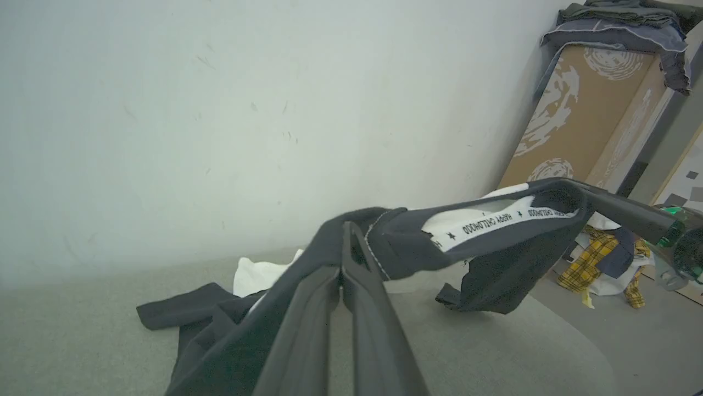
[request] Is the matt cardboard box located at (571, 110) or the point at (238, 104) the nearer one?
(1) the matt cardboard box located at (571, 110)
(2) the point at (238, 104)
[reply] (2) the point at (238, 104)
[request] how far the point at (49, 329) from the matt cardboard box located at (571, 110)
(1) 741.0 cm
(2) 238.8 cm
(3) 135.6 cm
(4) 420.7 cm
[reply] (3) 135.6 cm
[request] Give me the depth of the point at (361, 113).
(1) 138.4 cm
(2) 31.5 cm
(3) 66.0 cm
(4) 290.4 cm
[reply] (3) 66.0 cm
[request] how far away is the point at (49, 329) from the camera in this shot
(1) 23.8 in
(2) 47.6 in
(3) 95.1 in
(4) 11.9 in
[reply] (4) 11.9 in
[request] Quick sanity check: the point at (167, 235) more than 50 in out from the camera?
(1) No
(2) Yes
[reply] (1) No
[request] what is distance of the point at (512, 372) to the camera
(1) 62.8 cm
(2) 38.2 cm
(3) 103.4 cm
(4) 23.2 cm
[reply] (2) 38.2 cm
